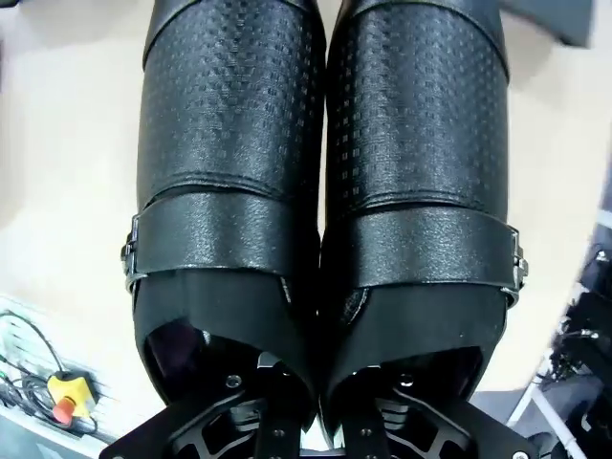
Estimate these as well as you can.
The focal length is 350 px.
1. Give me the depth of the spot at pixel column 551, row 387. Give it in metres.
About 1.389 metres
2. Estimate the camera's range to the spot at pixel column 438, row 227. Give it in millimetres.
About 91 millimetres
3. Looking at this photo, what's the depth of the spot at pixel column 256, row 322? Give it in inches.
About 3.8 inches
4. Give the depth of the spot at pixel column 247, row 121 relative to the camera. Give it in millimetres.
About 99 millimetres
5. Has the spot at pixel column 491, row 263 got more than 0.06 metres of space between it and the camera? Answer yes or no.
Yes
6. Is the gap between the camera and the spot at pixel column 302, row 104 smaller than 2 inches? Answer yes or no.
No
